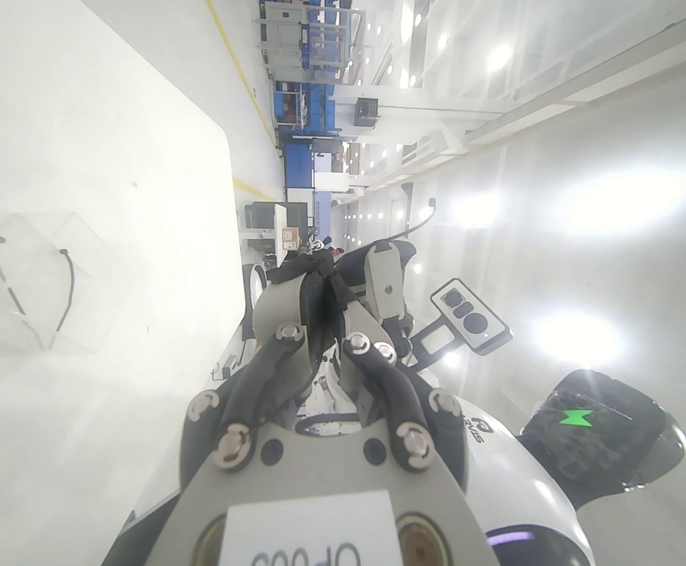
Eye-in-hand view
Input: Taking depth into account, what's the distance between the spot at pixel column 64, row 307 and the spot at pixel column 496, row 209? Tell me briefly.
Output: Close to 5.36 metres.
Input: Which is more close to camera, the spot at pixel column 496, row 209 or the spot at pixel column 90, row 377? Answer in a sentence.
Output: The spot at pixel column 90, row 377 sits closer.
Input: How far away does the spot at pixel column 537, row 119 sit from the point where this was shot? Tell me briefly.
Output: 3.59 metres.
